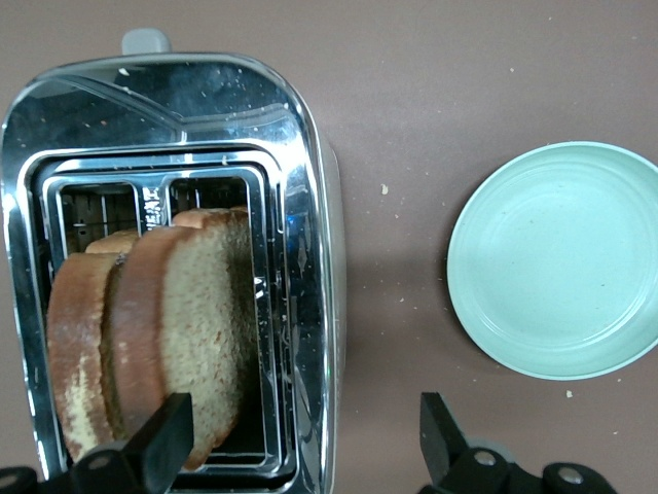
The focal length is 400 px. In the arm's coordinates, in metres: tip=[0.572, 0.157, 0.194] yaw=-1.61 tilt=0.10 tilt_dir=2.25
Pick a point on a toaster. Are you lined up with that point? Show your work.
Toaster: pixel (126, 141)
Spot straight below the gripper: (314, 376)
Gap right in the image: about -0.080 m
Gap up in the image: about 0.109 m
Image right, in the arm's axes = (cos(yaw), sin(yaw)) = (cos(-1.61), sin(-1.61)) = (-0.039, -0.999)
Image up, in the arm's axes = (-sin(yaw), cos(yaw)) = (0.999, -0.039)
Move = gap right * image right + gap up * image up = -0.080 * (-0.039, -0.999) + 0.109 * (0.999, -0.039) = (0.112, 0.076) m
Target = tip + move = (0.572, 0.157) + (0.112, 0.076) = (0.684, 0.233) m
Distance to move = sqrt(0.112^2 + 0.076^2) = 0.135 m
Lined up (within 0.02 m)? 0.135 >= 0.02, so no
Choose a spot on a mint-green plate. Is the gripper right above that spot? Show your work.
Mint-green plate: pixel (553, 249)
Spot straight below the gripper: (314, 376)
Gap right in the image: about 0.187 m
Gap up in the image: about 0.032 m
Image right, in the arm's axes = (cos(yaw), sin(yaw)) = (cos(-1.61), sin(-1.61)) = (-0.039, -0.999)
Image up, in the arm's axes = (-sin(yaw), cos(yaw)) = (0.999, -0.039)
Move = gap right * image right + gap up * image up = 0.187 * (-0.039, -0.999) + 0.032 * (0.999, -0.039) = (0.025, -0.188) m
Target = tip + move = (0.572, 0.157) + (0.025, -0.188) = (0.597, -0.031) m
Distance to move = sqrt(0.025^2 + (-0.188)^2) = 0.190 m
Lined up (within 0.02 m)? 0.190 >= 0.02, so no
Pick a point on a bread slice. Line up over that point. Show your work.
Bread slice: pixel (78, 355)
Spot straight below the gripper: (314, 376)
Gap right in the image: about -0.082 m
Gap up in the image: about 0.027 m
Image right, in the arm's axes = (cos(yaw), sin(yaw)) = (cos(-1.61), sin(-1.61)) = (-0.039, -0.999)
Image up, in the arm's axes = (-sin(yaw), cos(yaw)) = (0.999, -0.039)
Move = gap right * image right + gap up * image up = -0.082 * (-0.039, -0.999) + 0.027 * (0.999, -0.039) = (0.030, 0.081) m
Target = tip + move = (0.572, 0.157) + (0.030, 0.081) = (0.602, 0.238) m
Distance to move = sqrt(0.030^2 + 0.081^2) = 0.086 m
Lined up before the move (within 0.02 m)? 0.086 >= 0.02, so no
